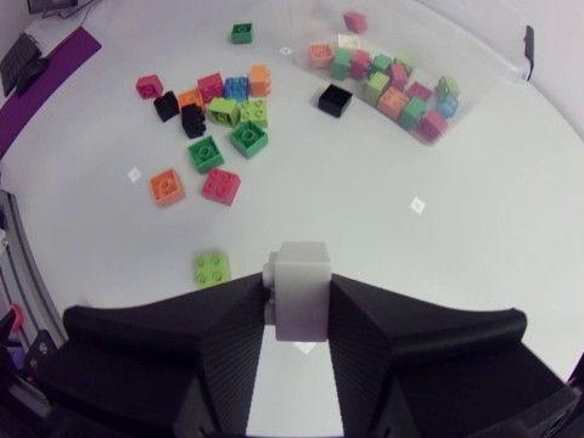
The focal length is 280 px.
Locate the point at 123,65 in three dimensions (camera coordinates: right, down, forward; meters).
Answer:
(-0.308, -0.272, 0.374)

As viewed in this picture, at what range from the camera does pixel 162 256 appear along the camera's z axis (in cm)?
28.1

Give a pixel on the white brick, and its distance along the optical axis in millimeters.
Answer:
(301, 270), 92 millimeters

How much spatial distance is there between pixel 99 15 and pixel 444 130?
85.9cm

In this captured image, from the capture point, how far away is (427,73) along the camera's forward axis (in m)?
0.219

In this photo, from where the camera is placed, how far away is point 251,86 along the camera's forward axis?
0.317 metres

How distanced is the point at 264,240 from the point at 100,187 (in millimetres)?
237

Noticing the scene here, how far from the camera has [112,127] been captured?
333mm

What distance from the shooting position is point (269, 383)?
0.799 feet

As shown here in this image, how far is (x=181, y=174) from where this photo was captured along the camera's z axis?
30.8 centimetres

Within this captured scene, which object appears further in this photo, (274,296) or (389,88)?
(389,88)

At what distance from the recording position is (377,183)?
0.993 feet

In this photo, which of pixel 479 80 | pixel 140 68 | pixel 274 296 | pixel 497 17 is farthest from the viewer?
pixel 140 68

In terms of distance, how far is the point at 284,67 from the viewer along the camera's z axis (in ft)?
1.165

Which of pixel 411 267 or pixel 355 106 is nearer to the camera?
pixel 411 267

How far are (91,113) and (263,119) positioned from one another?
1.000 feet

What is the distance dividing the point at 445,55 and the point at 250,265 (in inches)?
10.85

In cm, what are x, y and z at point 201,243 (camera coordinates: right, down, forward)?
(-9.7, 2.7, 28.5)
